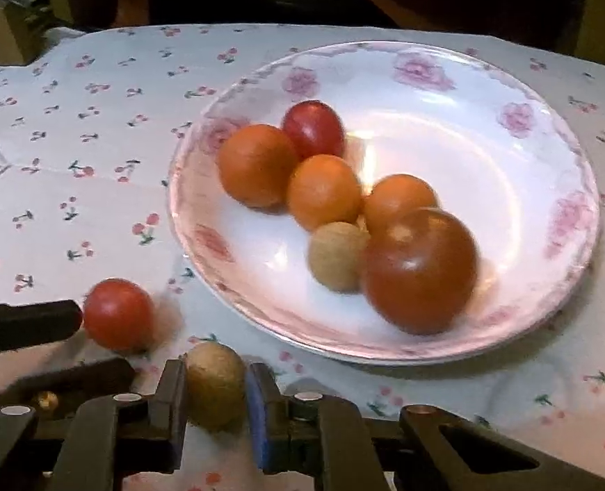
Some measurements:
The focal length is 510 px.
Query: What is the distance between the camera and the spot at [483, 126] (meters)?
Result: Roughly 0.241 meters
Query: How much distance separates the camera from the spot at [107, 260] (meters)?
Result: Roughly 0.226 meters
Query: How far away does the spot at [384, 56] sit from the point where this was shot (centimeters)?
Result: Roughly 25.8 centimeters
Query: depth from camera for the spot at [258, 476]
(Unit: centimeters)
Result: Roughly 16.3 centimeters
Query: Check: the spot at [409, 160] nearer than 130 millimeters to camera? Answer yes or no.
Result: No
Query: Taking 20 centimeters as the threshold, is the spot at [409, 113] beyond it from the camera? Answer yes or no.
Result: Yes
